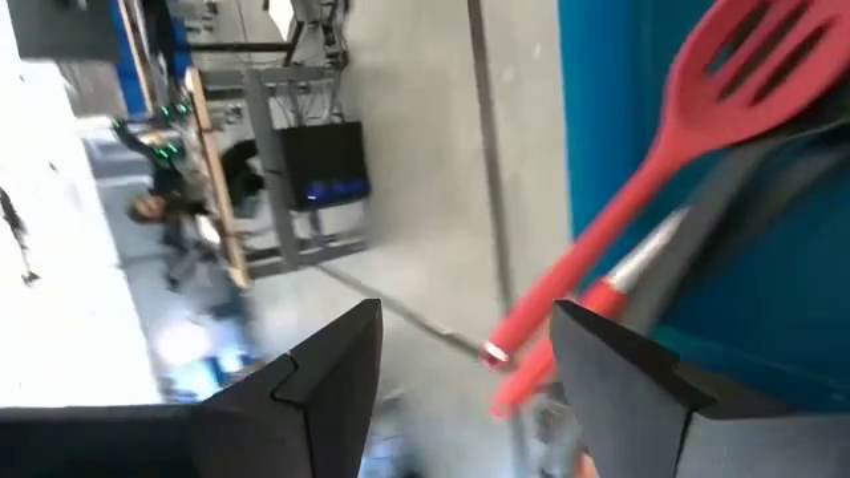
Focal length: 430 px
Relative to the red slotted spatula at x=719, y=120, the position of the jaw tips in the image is lower.
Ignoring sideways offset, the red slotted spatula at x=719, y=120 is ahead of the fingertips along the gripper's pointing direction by 0.108 m.
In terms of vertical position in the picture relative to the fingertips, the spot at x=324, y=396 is further down.
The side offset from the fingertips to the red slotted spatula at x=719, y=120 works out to 0.123 m right.
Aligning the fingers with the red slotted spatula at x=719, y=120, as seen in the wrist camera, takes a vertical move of 0.042 m up.
